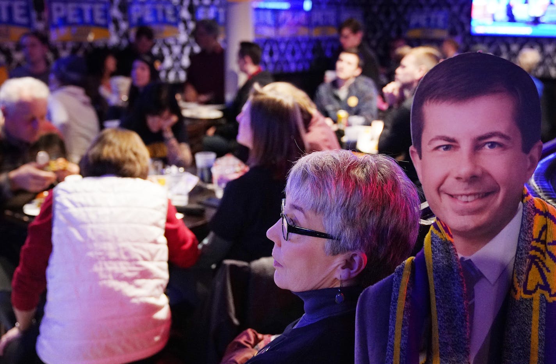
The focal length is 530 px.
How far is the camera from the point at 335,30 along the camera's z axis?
9.30 m

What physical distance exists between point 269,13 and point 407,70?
5678mm

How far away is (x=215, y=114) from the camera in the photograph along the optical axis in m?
5.27

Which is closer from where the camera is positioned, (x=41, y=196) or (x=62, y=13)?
(x=41, y=196)

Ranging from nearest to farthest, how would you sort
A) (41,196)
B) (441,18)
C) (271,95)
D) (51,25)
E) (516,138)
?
(516,138) < (271,95) < (41,196) < (51,25) < (441,18)

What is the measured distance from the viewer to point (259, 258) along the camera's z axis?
2072mm

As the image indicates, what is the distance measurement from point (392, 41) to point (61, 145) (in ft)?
23.7

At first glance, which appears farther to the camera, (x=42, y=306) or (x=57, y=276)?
(x=42, y=306)

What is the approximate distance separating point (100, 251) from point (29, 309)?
1.67ft

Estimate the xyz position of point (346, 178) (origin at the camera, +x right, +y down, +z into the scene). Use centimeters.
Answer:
(15, -1, 118)

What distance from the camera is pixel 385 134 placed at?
264cm

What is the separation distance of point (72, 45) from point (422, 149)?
601 centimetres

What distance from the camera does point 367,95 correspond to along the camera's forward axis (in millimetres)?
4879

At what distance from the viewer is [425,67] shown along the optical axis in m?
2.76

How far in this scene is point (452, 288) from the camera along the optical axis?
99 cm

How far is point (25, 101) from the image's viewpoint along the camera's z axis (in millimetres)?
2902

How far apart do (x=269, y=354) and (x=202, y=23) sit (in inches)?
214

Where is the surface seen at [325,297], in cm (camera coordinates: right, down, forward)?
(11, 27, 123)

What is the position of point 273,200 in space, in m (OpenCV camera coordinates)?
(-0.02, 0.07, 2.14)

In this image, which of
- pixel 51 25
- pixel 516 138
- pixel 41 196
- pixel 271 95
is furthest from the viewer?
pixel 51 25

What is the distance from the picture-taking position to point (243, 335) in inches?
67.1

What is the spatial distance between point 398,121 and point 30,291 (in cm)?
171

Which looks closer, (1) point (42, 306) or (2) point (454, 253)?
(2) point (454, 253)
